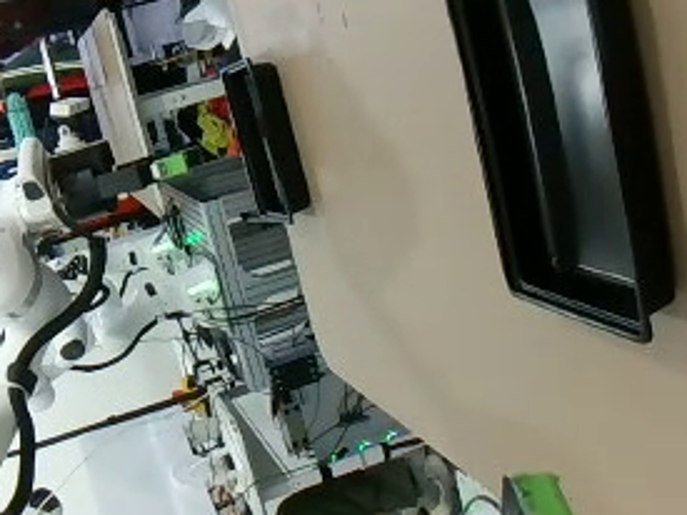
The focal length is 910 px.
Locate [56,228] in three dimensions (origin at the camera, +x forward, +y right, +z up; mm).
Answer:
(1045, -343, 35)

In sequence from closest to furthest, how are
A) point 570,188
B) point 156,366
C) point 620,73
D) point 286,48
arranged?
1. point 620,73
2. point 570,188
3. point 286,48
4. point 156,366

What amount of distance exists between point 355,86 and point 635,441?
39.0 cm

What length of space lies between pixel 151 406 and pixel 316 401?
0.73 meters

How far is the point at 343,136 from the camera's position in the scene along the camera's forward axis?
0.83m

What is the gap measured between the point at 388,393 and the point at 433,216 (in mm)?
297

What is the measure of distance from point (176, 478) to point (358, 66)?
2.43 metres

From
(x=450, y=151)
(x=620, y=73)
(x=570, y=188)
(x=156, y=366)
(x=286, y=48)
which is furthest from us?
(x=156, y=366)

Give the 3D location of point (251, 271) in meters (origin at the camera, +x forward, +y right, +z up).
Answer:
(2.745, -0.281, -0.042)

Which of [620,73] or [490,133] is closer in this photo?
[620,73]

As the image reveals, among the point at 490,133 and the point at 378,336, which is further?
the point at 378,336

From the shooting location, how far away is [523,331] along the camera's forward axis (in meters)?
0.61

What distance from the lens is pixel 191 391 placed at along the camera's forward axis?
114.36 inches

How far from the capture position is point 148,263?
3100 mm

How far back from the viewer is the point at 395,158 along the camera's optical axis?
2.379 ft

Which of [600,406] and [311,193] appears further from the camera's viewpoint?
[311,193]

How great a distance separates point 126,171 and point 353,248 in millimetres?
317

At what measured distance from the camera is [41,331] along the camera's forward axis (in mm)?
1056

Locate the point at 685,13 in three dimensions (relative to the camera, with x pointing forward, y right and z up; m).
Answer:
(0.365, 0.149, 0.105)

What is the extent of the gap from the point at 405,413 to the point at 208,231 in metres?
1.88

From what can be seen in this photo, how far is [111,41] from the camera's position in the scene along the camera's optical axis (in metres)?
2.44

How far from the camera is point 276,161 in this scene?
965 millimetres

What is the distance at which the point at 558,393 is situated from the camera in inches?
22.95
